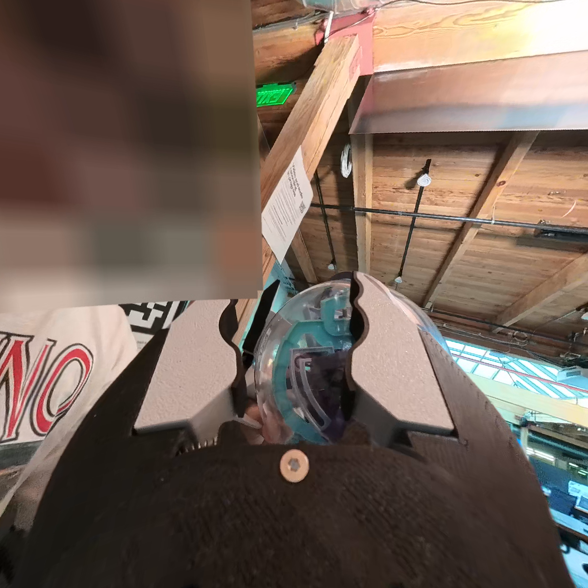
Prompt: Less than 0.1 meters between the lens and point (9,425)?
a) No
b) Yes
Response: a)

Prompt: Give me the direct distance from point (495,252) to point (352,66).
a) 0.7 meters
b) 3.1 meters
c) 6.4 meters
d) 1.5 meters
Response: b)

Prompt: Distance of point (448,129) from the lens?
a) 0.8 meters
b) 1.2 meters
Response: b)

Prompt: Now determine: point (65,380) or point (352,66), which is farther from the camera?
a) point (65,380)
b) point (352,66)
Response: b)

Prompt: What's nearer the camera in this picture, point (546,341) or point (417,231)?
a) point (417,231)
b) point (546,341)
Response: a)

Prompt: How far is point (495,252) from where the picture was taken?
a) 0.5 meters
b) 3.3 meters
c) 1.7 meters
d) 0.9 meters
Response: b)

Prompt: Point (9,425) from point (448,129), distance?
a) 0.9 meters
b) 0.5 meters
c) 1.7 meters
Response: c)

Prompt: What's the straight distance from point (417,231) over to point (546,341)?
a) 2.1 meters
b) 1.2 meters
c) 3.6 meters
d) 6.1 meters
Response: c)

